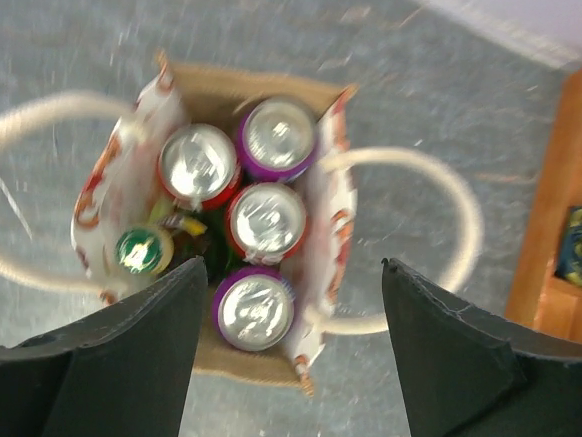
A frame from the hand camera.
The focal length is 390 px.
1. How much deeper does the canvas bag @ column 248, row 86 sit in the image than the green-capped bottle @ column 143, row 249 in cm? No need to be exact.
7 centimetres
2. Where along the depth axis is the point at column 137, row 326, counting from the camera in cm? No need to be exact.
9 centimetres
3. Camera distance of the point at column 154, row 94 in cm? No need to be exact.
26 centimetres
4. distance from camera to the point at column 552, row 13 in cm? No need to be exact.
43 centimetres
